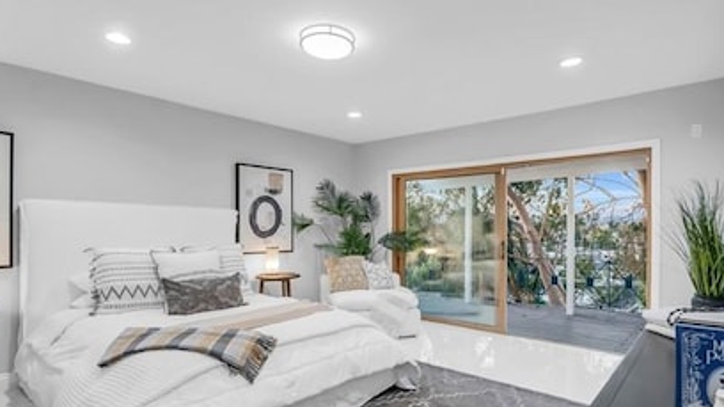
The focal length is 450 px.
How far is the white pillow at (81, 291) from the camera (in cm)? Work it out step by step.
Opposite edges: (86, 270), (91, 312)
True span ≈ 30.9 cm
Span in the image = √((91 − 86)² + (312 − 270)²) = 42 px
Distance from the camera = focal length × true span / span in the image = 450 × 30.9 / 42 = 331.1 cm
